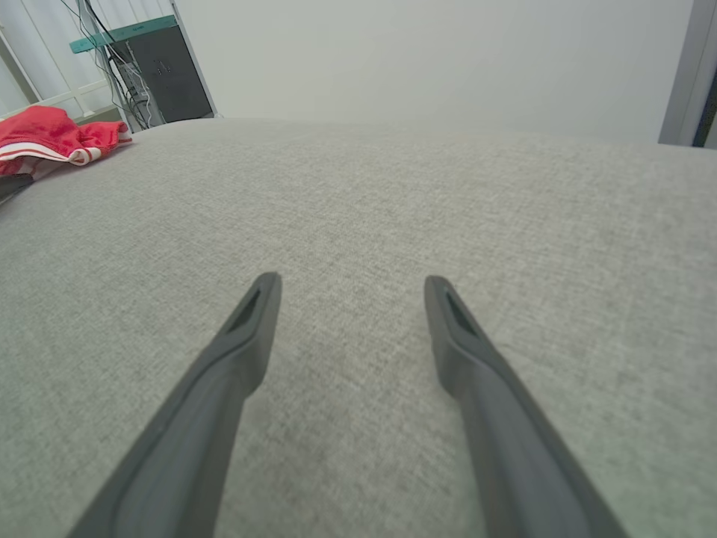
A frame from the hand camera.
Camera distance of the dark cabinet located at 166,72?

~165.5 cm

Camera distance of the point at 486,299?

~11.3 cm

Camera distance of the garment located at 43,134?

~32.3 cm

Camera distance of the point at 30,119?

~31.5 cm

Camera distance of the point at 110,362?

~12.2 cm

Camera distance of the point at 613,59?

~40.1 cm

